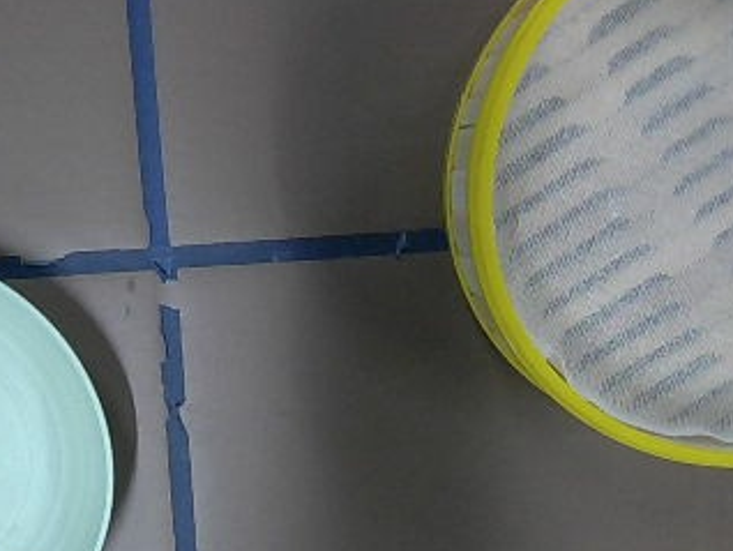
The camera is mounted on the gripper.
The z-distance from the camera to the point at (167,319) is 19 inches.
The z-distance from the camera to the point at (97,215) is 19 inches.
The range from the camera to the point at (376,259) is 19 inches.
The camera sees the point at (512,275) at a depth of 18 inches.
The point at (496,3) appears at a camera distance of 18 inches.
